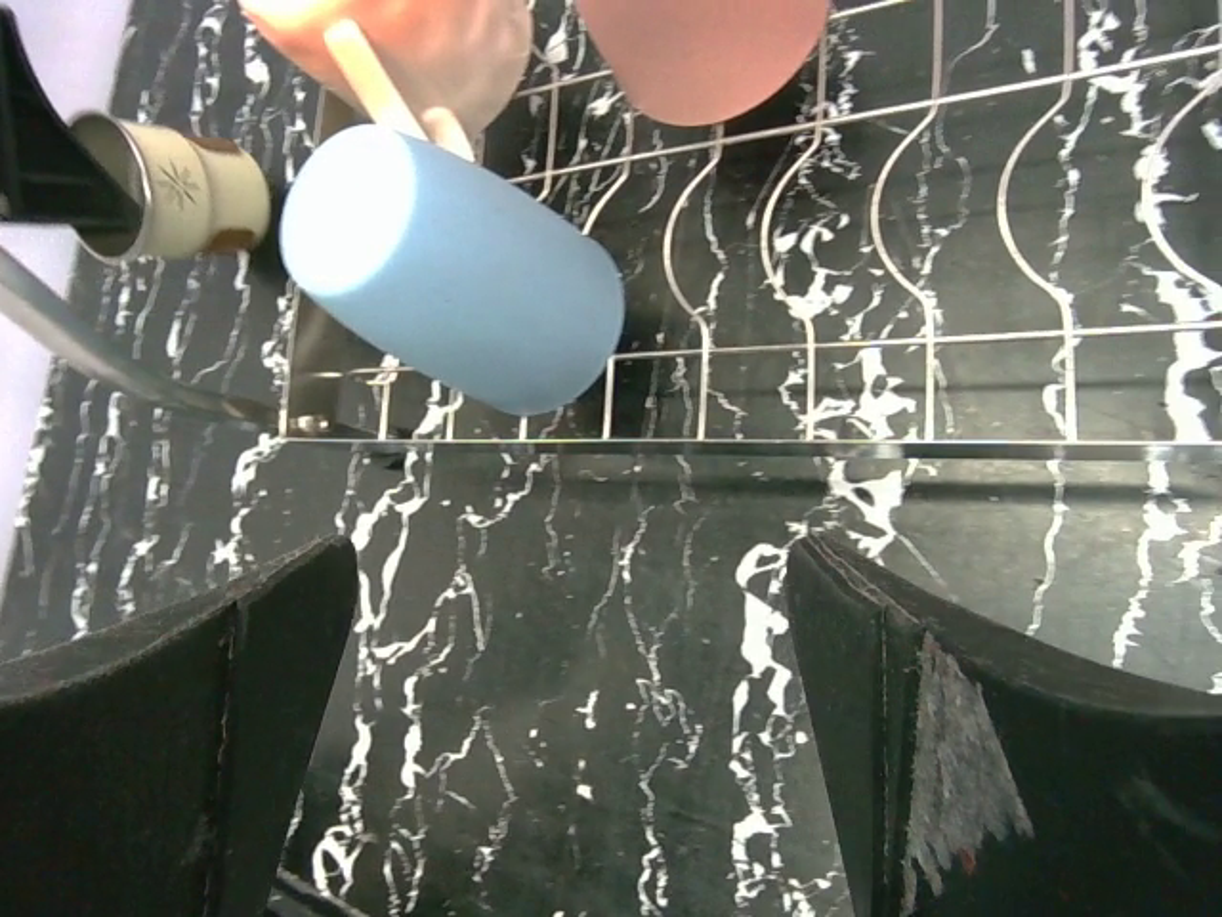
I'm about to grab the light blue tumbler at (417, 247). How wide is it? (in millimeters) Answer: about 64 mm
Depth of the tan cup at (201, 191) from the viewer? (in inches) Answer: about 17.1 in
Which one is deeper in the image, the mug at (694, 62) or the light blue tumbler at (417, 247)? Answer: the mug
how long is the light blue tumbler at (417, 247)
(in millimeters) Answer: about 119 mm
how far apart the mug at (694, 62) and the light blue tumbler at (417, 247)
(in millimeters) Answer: about 129 mm
